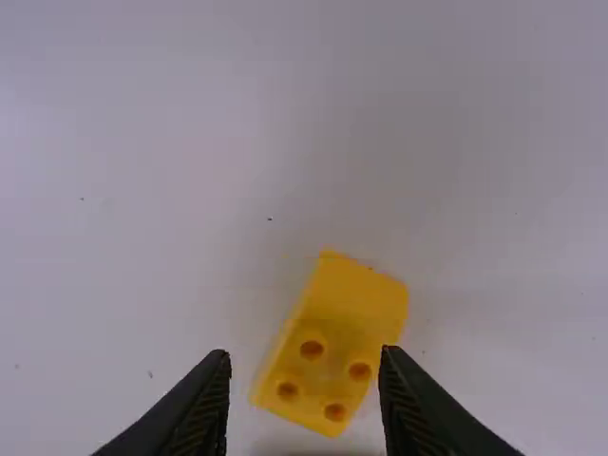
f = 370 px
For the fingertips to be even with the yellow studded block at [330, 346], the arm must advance 1.5 cm.
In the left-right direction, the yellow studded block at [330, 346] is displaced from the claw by 0.7 cm to the right.
